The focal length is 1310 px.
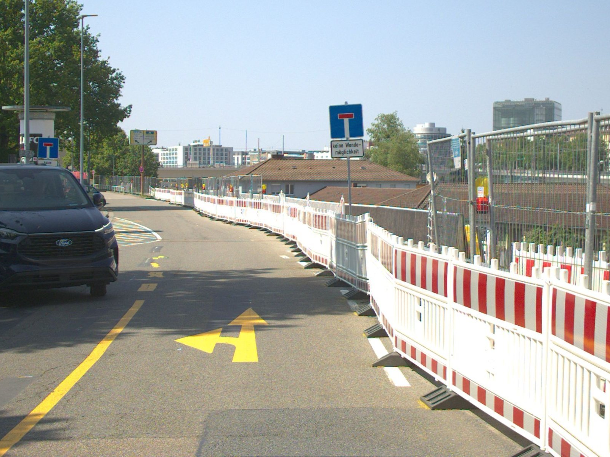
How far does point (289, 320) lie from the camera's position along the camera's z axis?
1518 centimetres

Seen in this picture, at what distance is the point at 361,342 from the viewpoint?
1317 cm

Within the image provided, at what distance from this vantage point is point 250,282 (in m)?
20.9

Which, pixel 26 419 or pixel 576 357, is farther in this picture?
pixel 26 419

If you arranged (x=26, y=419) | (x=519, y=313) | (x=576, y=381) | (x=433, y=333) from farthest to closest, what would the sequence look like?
(x=433, y=333) > (x=26, y=419) > (x=519, y=313) > (x=576, y=381)

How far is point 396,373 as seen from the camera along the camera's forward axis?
36.1 ft

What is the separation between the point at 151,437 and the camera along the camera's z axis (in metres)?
8.32

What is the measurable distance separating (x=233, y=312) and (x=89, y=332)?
2.46 m

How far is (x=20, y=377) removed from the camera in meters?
11.1

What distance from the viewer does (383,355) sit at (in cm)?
1209

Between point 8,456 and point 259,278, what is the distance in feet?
45.9

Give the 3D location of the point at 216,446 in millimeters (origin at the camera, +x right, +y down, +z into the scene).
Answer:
(-540, 1325, 8004)

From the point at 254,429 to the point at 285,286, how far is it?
11481 millimetres

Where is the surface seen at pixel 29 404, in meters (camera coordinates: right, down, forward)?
(-2.07, 1.31, 9.81)

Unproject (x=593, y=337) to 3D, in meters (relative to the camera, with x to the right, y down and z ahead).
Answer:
(1.38, 0.52, 6.27)

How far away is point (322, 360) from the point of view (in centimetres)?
1177

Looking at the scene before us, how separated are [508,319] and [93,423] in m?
2.89

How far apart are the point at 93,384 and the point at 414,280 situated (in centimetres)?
277

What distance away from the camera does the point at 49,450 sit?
791cm

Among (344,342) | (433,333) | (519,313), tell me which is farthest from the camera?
(344,342)

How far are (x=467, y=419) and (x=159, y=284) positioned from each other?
491 inches

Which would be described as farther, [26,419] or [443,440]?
[26,419]
